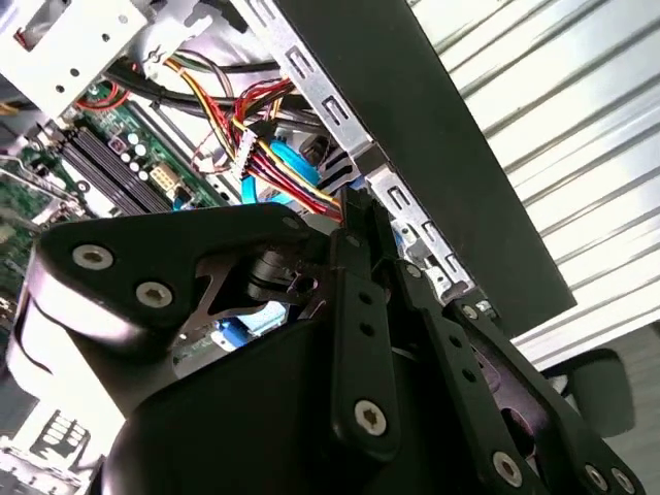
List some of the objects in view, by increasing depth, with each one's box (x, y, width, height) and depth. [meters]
black RAM module: [60, 127, 111, 89]; 0.321 m
green motherboard: [0, 87, 227, 212]; 0.322 m

